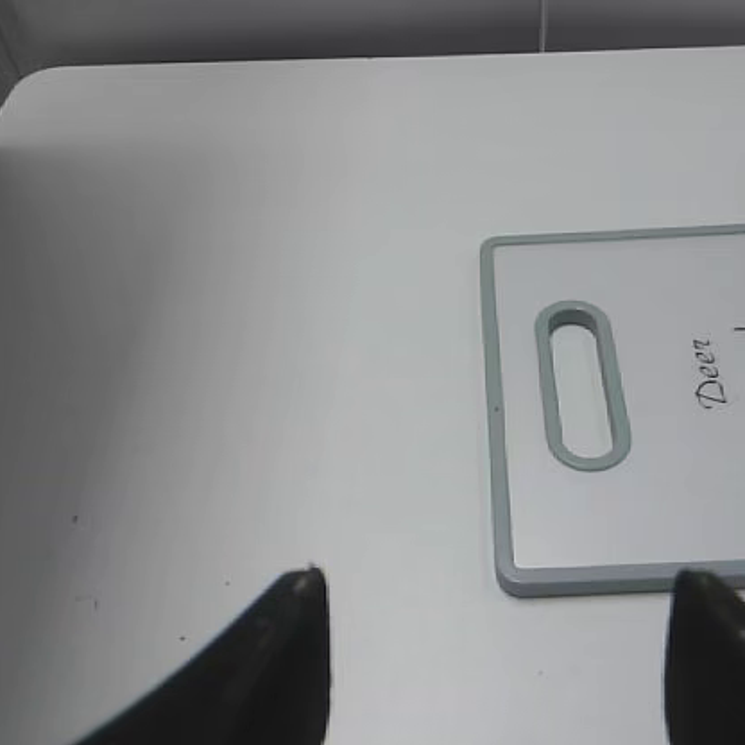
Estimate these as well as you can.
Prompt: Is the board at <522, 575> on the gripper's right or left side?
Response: right

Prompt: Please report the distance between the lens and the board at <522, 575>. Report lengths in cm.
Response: 37.5 cm

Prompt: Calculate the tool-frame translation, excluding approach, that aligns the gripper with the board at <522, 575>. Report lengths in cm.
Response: right 1.3 cm, down 12.9 cm

